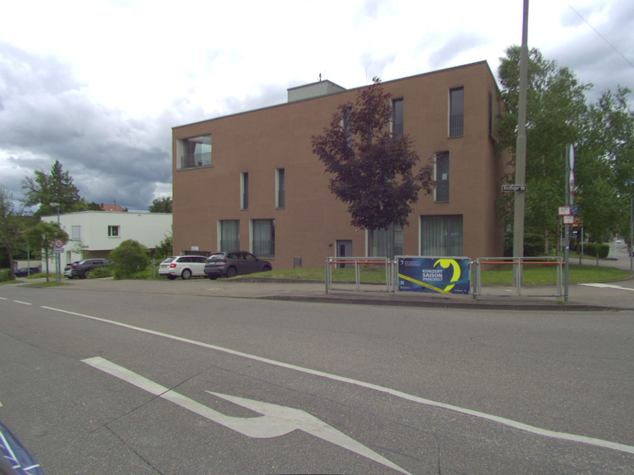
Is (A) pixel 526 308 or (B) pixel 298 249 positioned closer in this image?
(A) pixel 526 308

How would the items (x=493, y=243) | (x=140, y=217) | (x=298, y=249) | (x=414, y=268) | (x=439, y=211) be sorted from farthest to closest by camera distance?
(x=140, y=217) > (x=298, y=249) > (x=493, y=243) > (x=439, y=211) > (x=414, y=268)

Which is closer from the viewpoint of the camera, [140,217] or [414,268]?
[414,268]

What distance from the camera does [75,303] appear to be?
1390 cm

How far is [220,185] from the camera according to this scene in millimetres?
28521

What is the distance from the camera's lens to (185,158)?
31.3 metres

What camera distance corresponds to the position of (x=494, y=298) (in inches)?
391

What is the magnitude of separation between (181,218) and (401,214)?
20.7m

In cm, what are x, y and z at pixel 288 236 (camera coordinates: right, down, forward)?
(-183, -8, 2542)

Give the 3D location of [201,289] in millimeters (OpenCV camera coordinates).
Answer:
(-5016, 2184, 17047)

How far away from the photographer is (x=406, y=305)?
33.0 ft

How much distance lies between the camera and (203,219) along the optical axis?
29.5m

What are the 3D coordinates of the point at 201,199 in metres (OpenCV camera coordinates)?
(-8.74, -2.80, 29.66)

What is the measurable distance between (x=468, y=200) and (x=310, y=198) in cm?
938

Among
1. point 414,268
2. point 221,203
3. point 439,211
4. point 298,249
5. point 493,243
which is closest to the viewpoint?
point 414,268

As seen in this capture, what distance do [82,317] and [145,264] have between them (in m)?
21.6

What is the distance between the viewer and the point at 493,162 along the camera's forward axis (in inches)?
853

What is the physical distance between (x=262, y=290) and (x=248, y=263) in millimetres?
7394

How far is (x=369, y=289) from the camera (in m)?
12.8

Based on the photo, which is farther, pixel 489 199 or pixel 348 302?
pixel 489 199

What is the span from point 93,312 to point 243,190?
17.8 meters

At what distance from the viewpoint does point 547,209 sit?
17.9 m

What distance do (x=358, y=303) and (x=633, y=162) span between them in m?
16.5
